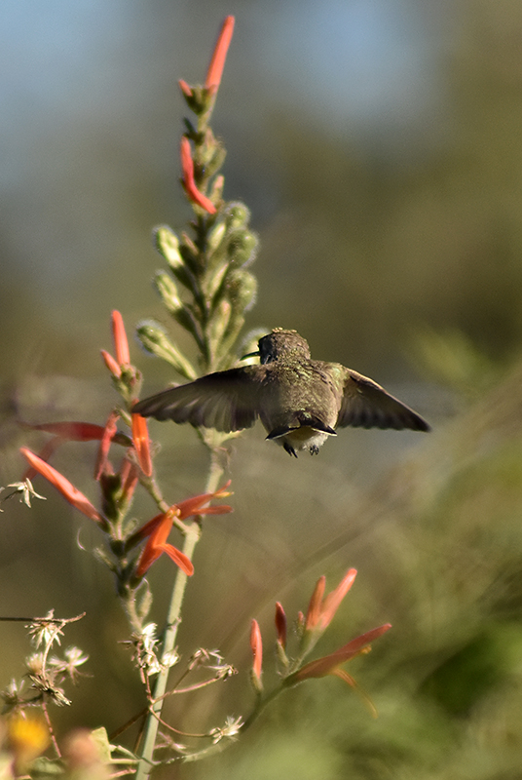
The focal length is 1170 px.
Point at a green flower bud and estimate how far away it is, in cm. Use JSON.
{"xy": [165, 348], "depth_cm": 40.8}
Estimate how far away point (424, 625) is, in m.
0.463
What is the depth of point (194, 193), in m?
0.393
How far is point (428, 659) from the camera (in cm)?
44.9
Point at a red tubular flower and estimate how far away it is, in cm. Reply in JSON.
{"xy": [71, 436], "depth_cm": 39.6}
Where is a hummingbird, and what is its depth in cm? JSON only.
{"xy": [284, 398], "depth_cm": 41.9}
